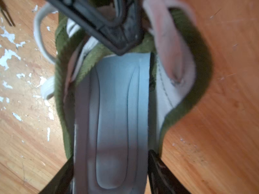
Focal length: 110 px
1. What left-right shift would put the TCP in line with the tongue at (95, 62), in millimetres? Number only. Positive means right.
-11
